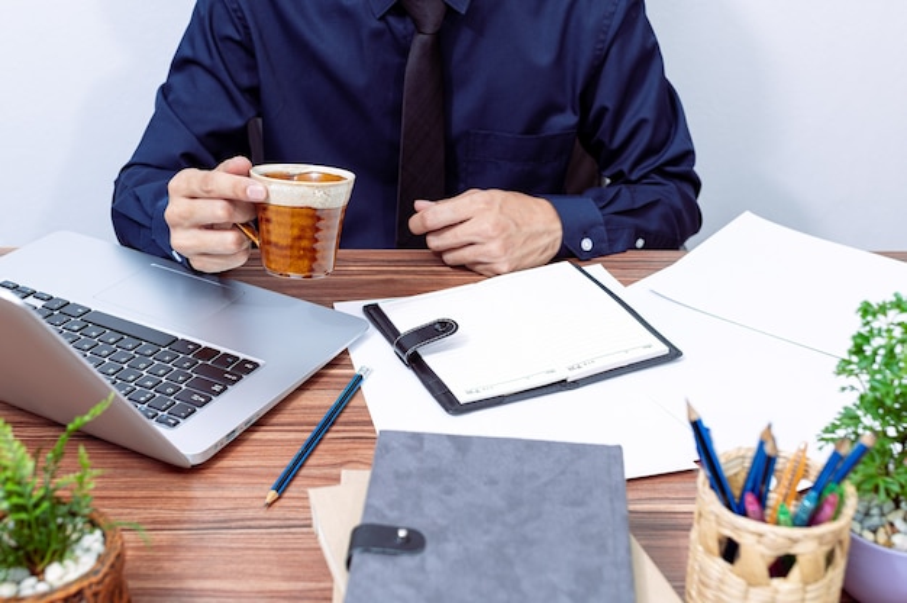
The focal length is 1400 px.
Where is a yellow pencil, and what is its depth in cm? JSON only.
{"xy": [788, 483], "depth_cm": 76.8}
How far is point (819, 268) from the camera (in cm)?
117.2
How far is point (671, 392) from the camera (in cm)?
99.1
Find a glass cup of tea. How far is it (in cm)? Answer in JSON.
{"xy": [300, 218], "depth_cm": 99.4}
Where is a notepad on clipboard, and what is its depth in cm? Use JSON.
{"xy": [516, 335], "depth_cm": 104.3}
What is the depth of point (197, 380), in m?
0.961
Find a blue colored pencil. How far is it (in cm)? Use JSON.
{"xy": [316, 437], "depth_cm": 93.1}
